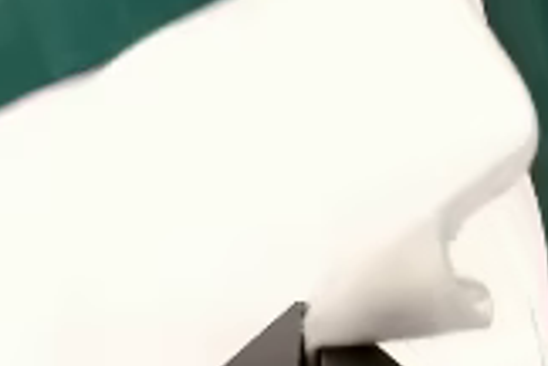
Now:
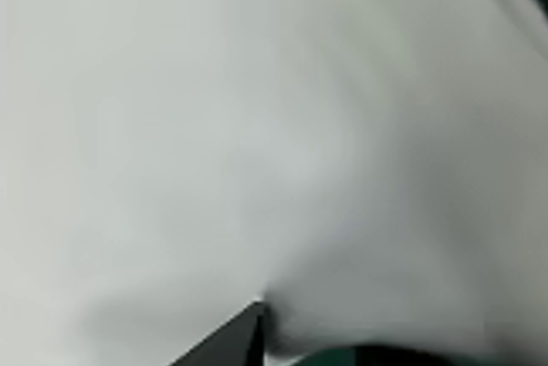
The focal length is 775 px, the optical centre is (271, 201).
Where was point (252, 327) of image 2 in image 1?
on the gripper
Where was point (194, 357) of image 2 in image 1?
on the gripper
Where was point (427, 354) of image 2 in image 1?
on the gripper
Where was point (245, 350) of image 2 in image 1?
on the gripper
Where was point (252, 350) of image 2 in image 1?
on the gripper
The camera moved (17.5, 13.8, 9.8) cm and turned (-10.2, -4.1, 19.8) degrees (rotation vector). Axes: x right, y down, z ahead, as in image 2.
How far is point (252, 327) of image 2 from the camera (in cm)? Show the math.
Match in image 1: it moves with the camera, so can't triangulate
Estimated depth ~ 15.0 cm
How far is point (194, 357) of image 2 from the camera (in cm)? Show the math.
Match in image 1: it moves with the camera, so can't triangulate
Estimated depth ~ 13.3 cm
